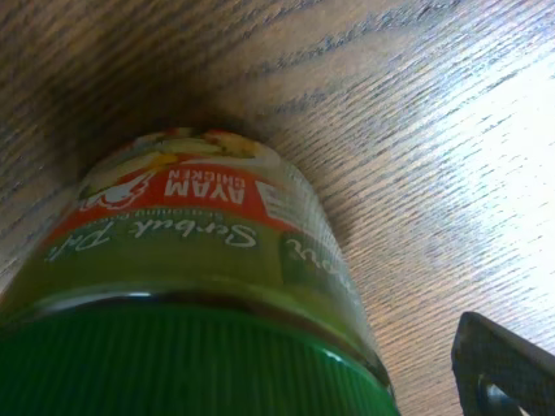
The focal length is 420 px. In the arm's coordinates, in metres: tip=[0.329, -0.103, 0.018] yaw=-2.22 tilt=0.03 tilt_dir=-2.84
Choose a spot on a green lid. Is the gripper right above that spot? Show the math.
Green lid: pixel (128, 358)
Going straight down, the gripper lands at: (235, 260)
Gap right in the image ≈ -0.012 m
Gap up in the image ≈ 0.037 m (as if seen from straight overhead; perspective puts the point's pixel below the landing spot)
Image right, in the arm's axes = (cos(yaw), sin(yaw)) = (cos(-2.22), sin(-2.22)) = (-0.605, -0.797)
Image up, in the arm's axes = (-sin(yaw), cos(yaw)) = (0.797, -0.605)
Move = gap right · image right + gap up · image up = -0.012 · (-0.605, -0.797) + 0.037 · (0.797, -0.605) = (0.037, -0.013) m
New position = tip + move = (0.329, -0.103) + (0.037, -0.013) = (0.366, -0.116) m
Length of the move = √(0.037² + (-0.013)²) = 0.039 m
Lined up (within 0.02 m)? 0.039 ≥ 0.02, so no
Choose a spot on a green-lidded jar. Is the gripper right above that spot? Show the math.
Green-lidded jar: pixel (177, 310)
Going straight down, the gripper lands at: (235, 260)
Gap right in the image ≈ -0.007 m
Gap up in the image ≈ 0.039 m (as if seen from straight overhead; perspective puts the point's pixel below the landing spot)
Image right, in the arm's axes = (cos(yaw), sin(yaw)) = (cos(-2.22), sin(-2.22)) = (-0.605, -0.797)
Image up, in the arm's axes = (-sin(yaw), cos(yaw)) = (0.797, -0.605)
Move = gap right · image right + gap up · image up = -0.007 · (-0.605, -0.797) + 0.039 · (0.797, -0.605) = (0.035, -0.018) m
New position = tip + move = (0.329, -0.103) + (0.035, -0.018) = (0.364, -0.121) m
Length of the move = √(0.035² + (-0.018)²) = 0.039 m
Lined up (within 0.02 m)? 0.039 ≥ 0.02, so no
